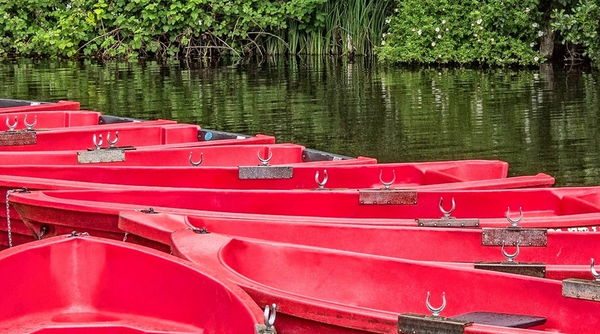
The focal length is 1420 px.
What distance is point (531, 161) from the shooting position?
13.4 meters

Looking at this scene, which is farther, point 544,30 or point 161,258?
point 544,30

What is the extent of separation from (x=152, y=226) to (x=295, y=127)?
356 inches

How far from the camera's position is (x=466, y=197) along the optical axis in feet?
29.7

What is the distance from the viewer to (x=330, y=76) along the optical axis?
79.3 feet

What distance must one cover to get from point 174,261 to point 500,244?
201cm

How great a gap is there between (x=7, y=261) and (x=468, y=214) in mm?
3435

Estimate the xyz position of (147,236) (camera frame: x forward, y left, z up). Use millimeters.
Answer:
(7688, 818, -376)

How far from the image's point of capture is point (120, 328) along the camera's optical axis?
21.0ft

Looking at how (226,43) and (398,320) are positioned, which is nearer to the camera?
(398,320)

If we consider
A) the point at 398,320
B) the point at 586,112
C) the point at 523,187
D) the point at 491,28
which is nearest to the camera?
the point at 398,320

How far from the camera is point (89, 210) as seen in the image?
326 inches

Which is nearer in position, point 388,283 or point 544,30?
point 388,283

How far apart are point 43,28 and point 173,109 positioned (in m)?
10.9

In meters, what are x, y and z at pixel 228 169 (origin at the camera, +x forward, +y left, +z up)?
(9.83, 0.49, -0.01)

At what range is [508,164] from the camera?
1131 centimetres

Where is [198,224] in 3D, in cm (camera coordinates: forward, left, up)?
(770, 54, -31)

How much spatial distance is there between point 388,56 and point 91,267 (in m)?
20.3

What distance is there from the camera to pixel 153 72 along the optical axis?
2594 cm

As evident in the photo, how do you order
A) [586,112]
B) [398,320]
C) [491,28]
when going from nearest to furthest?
[398,320] < [586,112] < [491,28]

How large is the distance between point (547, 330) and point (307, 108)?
494 inches

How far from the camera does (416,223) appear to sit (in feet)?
26.1

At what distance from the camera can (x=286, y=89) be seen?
21.8 metres
